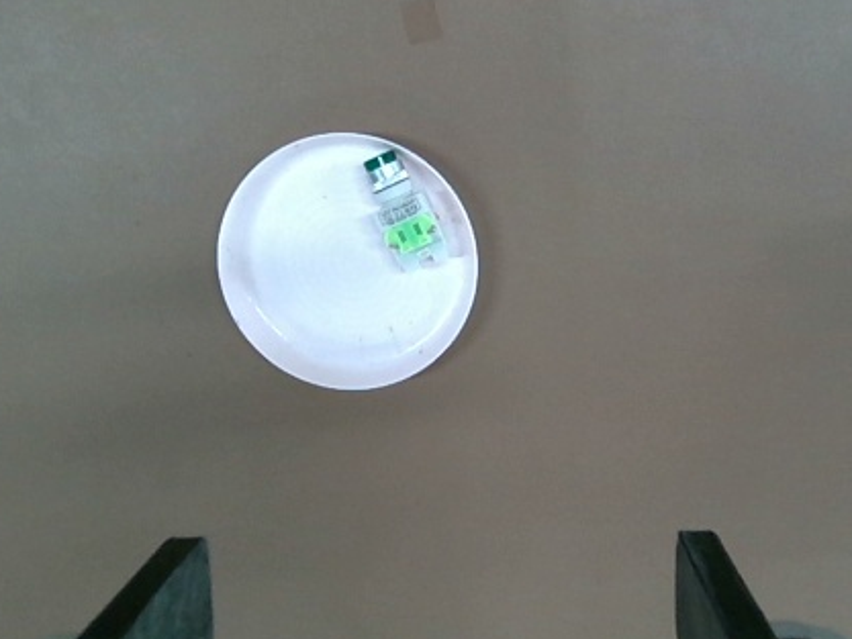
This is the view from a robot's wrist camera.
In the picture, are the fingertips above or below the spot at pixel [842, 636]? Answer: Above.
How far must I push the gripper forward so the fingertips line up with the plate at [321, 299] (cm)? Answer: About 42 centimeters.
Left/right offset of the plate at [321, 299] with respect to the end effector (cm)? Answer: Left 12 centimeters.
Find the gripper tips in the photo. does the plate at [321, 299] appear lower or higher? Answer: Higher.
